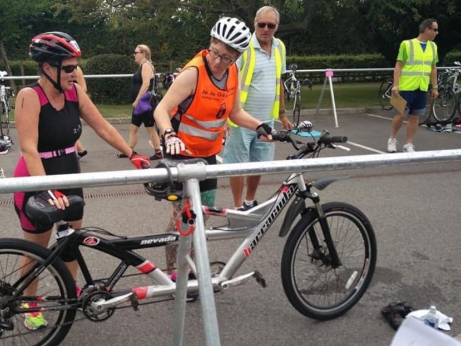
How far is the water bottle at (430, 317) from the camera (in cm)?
199.5
